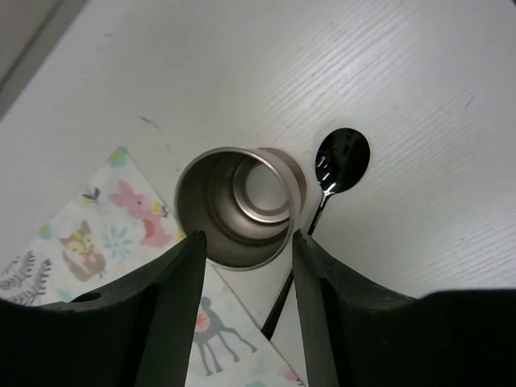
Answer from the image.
### Relative to the gripper, how far over to the left or right is the steel-lined cup located at 240,195 (meters)?
0.011 meters to the left

### Is the gripper more to the left than the black spoon located at 344,152 is? Return a boolean.
True

### How far forward must the end effector still travel before its fingertips draw level with the black spoon located at 344,152 (meters)?
0.089 meters

